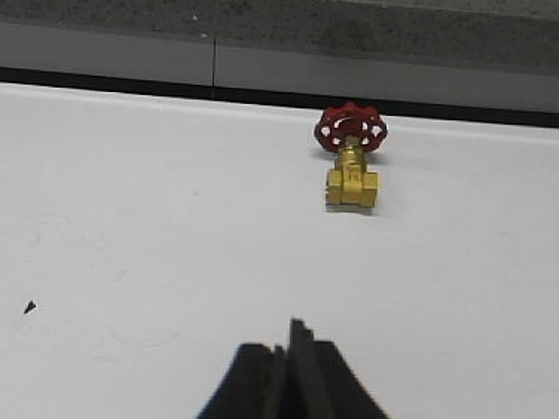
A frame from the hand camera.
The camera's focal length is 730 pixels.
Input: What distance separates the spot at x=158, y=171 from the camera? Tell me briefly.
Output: About 52 cm.
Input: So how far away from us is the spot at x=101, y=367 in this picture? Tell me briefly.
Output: About 39 cm from the camera.
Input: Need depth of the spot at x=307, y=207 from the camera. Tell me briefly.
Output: The depth is 50 cm.
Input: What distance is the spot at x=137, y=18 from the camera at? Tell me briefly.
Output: Close to 55 cm.
